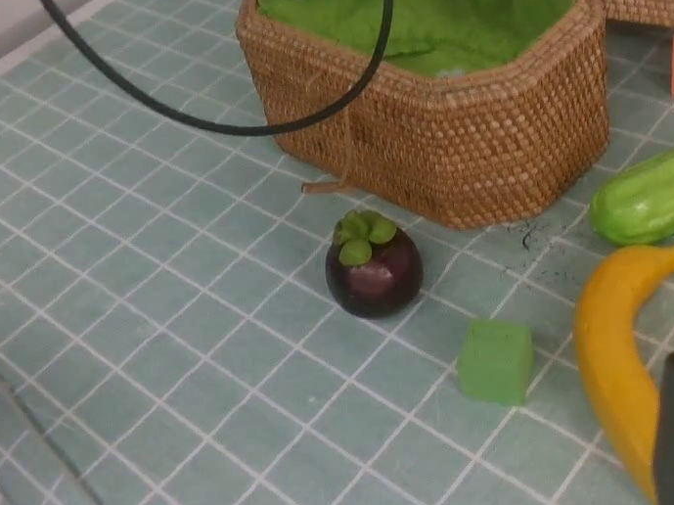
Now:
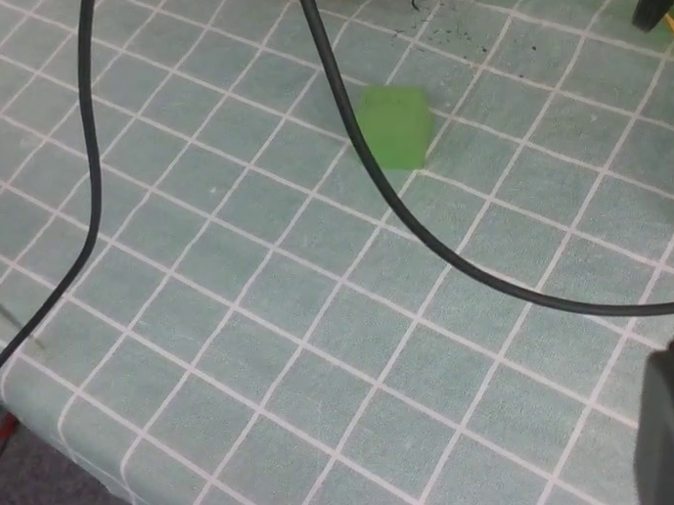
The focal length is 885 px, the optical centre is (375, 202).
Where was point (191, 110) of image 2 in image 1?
[300, 317]
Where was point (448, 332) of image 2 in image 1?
out of view
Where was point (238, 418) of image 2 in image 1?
out of view
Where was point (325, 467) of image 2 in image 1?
out of view
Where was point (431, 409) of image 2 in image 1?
out of view
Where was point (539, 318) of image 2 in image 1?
out of view
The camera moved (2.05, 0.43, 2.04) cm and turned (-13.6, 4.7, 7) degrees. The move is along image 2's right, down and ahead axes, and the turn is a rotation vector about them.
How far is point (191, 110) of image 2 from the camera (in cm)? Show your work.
In image 1: (300, 317)
Lens distortion: small
With the camera's turn undone = (300, 317) rotated by (13.6, -4.7, -7) degrees = (228, 119)
Parallax in x = 228 - 191 = 37 px
Pixels from centre = 228 - 375 = -147 px
Depth = (focal length · move right - pixels from centre · move ahead) / parallax = (885 · 2.05 - (-147) · 2.04) / 37 = (1814.25 - (-299.88)) / 37 = 2114.13 / 37 = 57.1 cm
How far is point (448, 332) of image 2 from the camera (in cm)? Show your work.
In image 1: out of view, so can't triangulate
Estimated depth ≈ 45.1 cm
